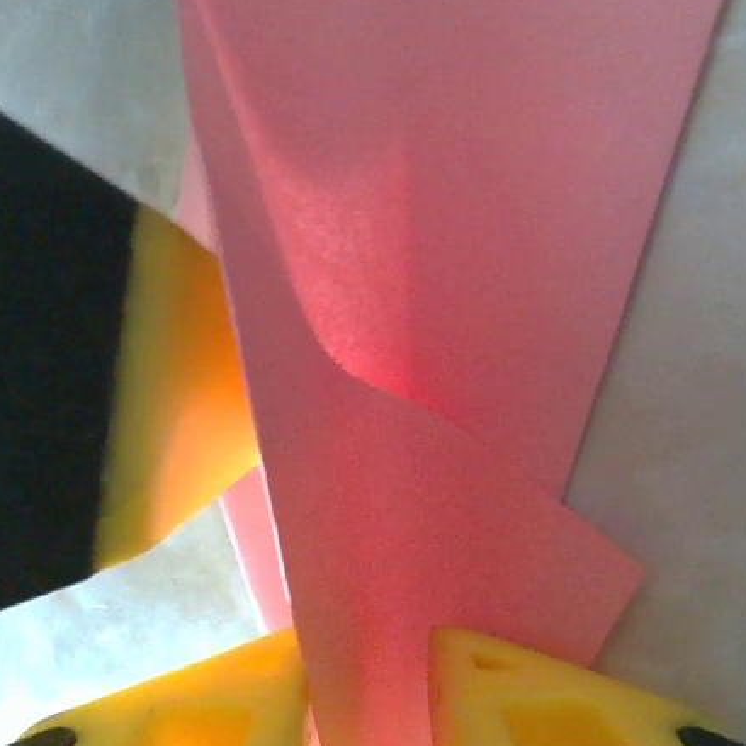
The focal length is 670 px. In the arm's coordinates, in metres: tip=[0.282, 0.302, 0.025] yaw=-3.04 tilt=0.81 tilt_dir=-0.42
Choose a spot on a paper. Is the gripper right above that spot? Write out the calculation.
Paper: at (435, 165)
Going straight down, the gripper lands at: (378, 659)
Offset right in the picture ≈ 0.003 m
Offset up in the picture ≈ 0.068 m
Picture right, in the arm's axes = (cos(yaw), sin(yaw)) = (cos(-3.04), sin(-3.04)) = (-0.995, -0.101)
Picture up, in the arm's axes = (-sin(yaw), cos(yaw)) = (0.101, -0.995)
Move = offset right × picture right + offset up × picture up = 0.003 × (-0.995, -0.101) + 0.068 × (0.101, -0.995) = (0.004, -0.068) m
Target = tip + move = (0.282, 0.302) + (0.004, -0.068) = (0.286, 0.234) m
Length of the move = √(0.004² + (-0.068)²) = 0.068 m
Lined up (within 0.02 m)? 0.068 ≥ 0.02, so no
